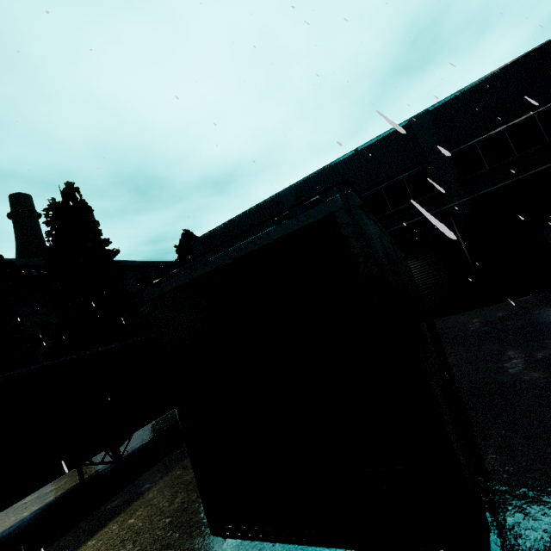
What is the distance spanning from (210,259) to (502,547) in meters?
4.06

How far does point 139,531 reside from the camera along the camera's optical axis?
498 centimetres

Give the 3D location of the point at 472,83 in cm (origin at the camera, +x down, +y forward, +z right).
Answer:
(-907, 1304, 931)

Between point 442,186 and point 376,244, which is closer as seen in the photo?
point 376,244

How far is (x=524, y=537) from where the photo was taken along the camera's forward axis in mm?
2771

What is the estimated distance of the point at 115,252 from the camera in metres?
23.2

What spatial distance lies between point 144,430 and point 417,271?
15168mm

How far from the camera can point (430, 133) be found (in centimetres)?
1391

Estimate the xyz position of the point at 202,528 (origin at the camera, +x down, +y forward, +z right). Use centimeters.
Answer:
(413, 450, -119)

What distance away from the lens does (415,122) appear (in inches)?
559

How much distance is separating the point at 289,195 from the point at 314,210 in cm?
1603

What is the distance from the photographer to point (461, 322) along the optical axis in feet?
38.5

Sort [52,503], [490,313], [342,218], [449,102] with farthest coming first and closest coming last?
1. [449,102]
2. [490,313]
3. [52,503]
4. [342,218]

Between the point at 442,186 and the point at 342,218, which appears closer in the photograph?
the point at 342,218

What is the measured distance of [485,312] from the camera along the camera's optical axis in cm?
1209

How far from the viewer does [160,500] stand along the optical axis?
578 cm

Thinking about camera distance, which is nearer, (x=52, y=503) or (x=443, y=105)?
(x=52, y=503)

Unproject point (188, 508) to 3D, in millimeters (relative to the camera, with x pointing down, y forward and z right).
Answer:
(4369, 5168, -1623)

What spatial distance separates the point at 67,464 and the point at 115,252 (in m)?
20.1

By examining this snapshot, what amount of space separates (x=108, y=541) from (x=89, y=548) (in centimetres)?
34

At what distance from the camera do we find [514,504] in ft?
10.3

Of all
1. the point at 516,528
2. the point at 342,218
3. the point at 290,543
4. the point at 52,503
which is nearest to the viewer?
the point at 342,218

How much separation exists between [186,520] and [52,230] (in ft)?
52.3
